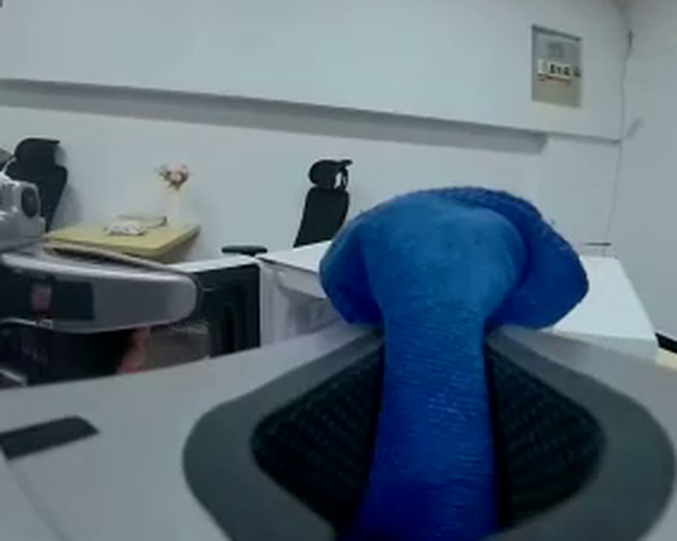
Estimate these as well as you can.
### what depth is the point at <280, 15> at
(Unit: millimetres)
1752mm

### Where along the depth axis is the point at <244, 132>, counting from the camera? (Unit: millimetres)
2025mm

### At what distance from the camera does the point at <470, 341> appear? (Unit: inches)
3.9in

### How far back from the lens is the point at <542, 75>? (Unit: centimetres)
189.4cm

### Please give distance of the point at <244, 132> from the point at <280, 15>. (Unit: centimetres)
71.4cm

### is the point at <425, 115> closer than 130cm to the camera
No

